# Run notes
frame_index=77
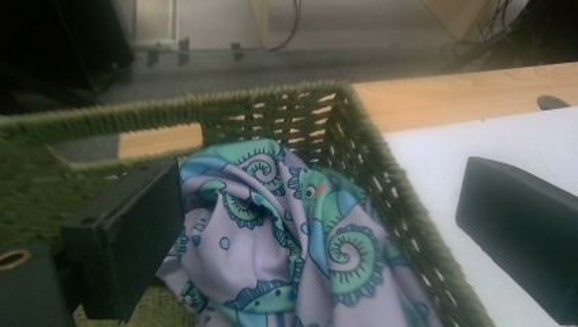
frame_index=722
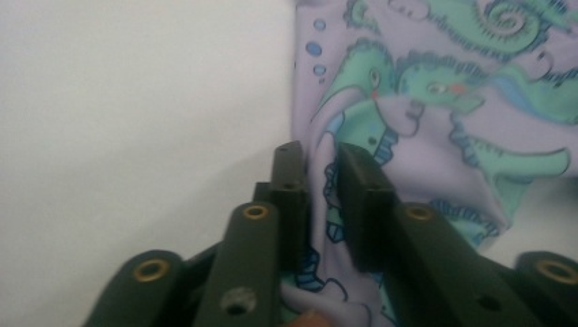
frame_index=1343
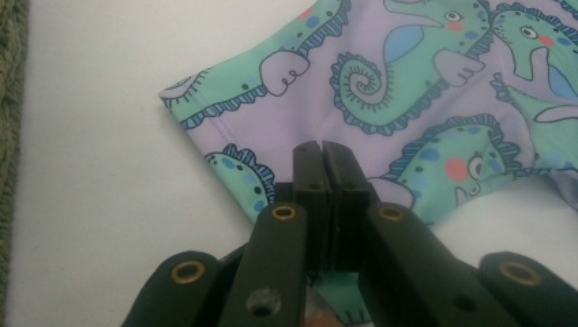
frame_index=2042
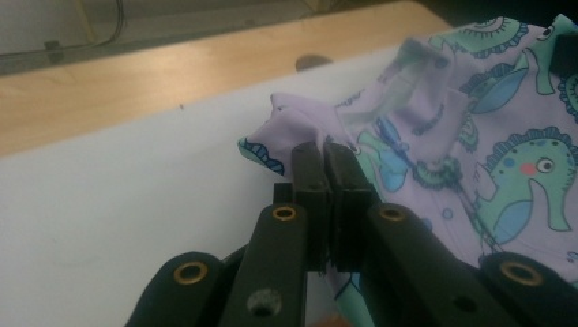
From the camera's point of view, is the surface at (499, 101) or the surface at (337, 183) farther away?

The surface at (499, 101).

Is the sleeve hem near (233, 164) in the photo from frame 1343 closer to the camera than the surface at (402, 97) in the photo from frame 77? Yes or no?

Yes.

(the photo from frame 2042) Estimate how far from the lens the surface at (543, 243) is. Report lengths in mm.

180 millimeters.

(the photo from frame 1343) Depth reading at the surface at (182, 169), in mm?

113 millimeters.

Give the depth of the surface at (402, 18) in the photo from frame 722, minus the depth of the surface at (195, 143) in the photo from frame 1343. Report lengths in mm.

49 millimeters.

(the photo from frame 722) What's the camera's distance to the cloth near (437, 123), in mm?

116 millimeters.

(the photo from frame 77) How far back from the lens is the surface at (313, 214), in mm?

148 millimeters.

